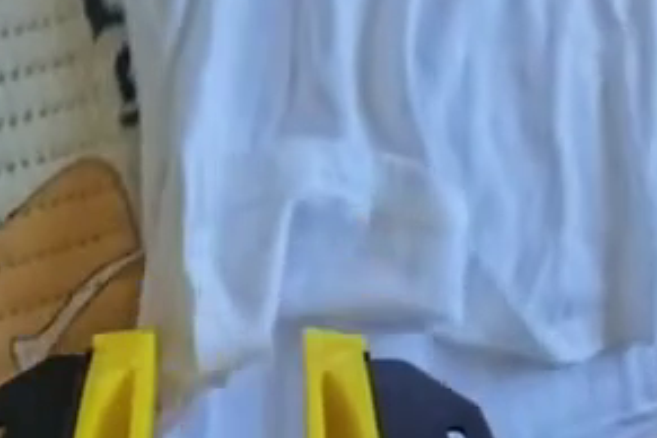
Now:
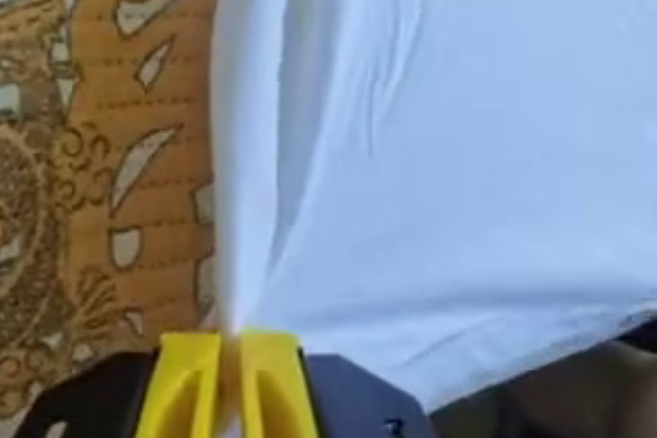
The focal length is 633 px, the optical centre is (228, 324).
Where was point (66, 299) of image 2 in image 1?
out of view
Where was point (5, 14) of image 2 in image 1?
out of view
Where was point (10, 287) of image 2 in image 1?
out of view
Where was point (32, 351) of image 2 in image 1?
out of view
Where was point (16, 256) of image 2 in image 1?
out of view
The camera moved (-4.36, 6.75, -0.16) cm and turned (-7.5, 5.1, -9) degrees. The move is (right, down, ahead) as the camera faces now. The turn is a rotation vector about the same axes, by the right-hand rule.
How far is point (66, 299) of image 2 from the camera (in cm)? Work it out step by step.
Same point in image 1: out of view, so can't triangulate
Depth ≈ 19.1 cm
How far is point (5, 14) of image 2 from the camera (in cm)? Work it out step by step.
Same point in image 1: out of view, so can't triangulate
Depth ≈ 16.1 cm
